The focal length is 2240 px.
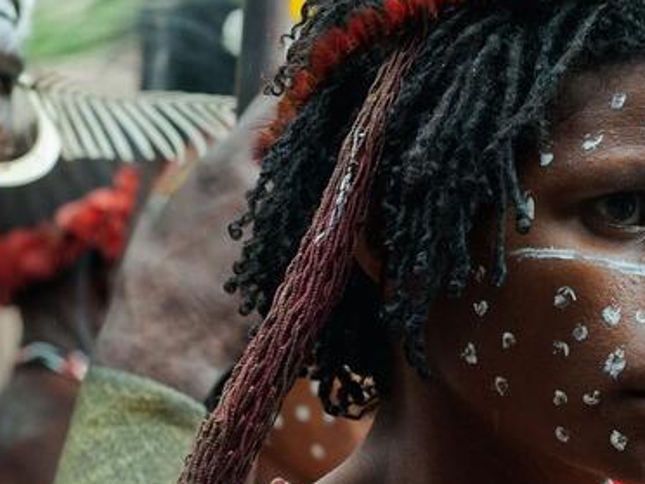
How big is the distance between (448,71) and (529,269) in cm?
20

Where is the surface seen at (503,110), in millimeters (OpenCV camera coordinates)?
(162, -117, 2006)

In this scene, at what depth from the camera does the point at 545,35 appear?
6.68 ft

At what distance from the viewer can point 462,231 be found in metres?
2.01

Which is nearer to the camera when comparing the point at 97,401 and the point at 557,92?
the point at 557,92

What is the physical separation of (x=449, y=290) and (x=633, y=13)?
0.99ft

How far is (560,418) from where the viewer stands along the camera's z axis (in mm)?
2015

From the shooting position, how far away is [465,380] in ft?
6.75

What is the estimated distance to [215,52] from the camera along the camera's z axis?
419 cm

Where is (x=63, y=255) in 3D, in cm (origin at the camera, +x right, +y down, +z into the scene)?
(-59, 3, 510)

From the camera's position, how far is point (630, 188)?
6.63ft

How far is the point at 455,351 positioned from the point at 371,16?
32cm

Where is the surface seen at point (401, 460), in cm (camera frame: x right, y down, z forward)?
(8, 21, 213)

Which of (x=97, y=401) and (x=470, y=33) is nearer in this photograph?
(x=470, y=33)

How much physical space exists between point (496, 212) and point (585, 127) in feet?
0.37

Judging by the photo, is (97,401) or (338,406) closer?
(338,406)

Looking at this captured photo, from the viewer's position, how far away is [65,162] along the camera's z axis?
17.0ft

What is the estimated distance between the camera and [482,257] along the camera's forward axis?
2.04 metres

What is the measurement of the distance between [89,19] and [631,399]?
206 cm

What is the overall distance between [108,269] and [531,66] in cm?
317

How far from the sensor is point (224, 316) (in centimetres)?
274
